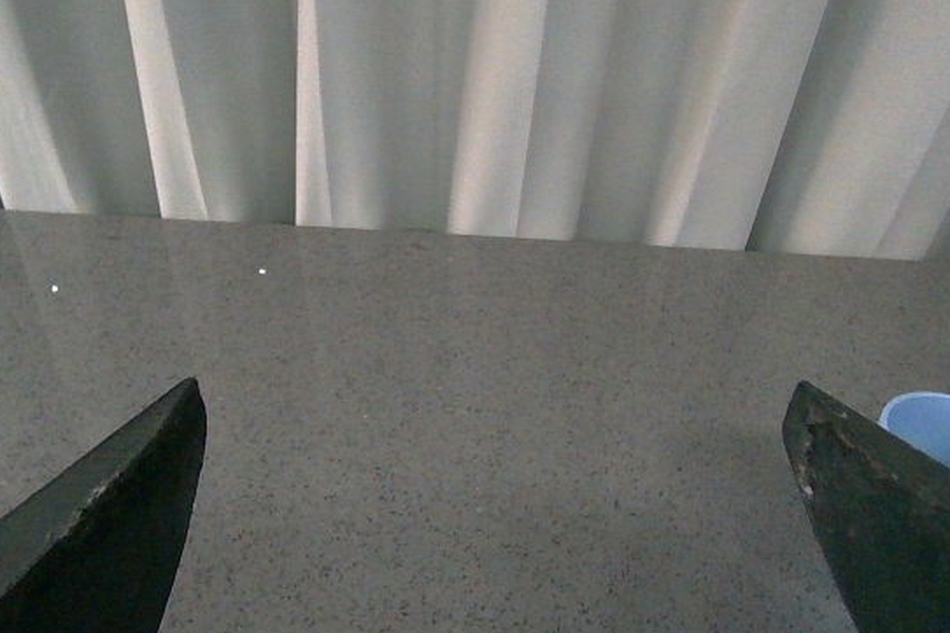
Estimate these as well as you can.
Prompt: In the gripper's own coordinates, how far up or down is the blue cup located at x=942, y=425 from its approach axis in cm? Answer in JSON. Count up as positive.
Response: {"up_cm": -18}

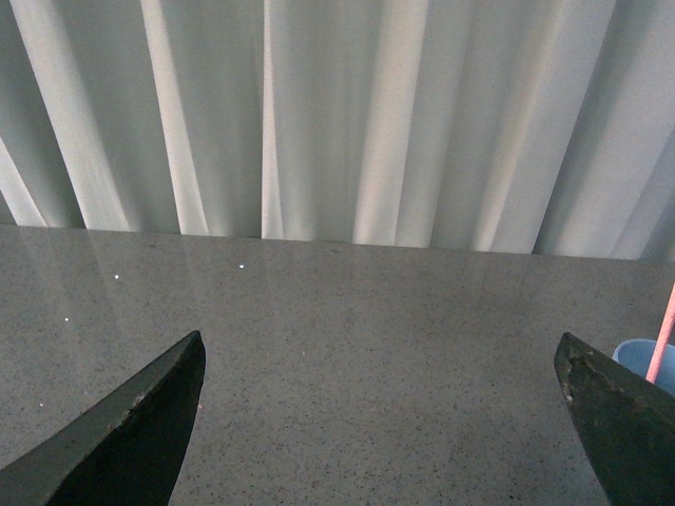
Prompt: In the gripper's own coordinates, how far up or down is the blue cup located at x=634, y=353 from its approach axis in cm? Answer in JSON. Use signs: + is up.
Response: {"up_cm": -18}

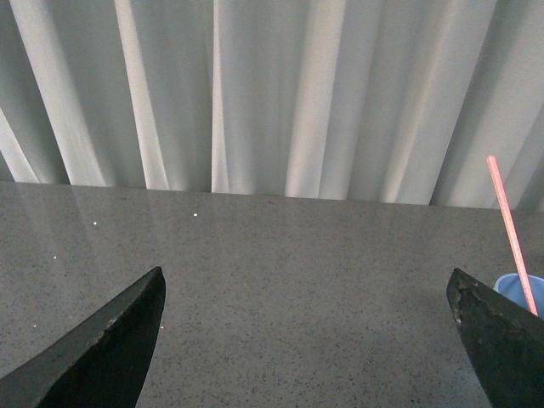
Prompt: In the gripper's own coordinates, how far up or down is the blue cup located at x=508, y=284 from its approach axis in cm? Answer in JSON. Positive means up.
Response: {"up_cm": -18}

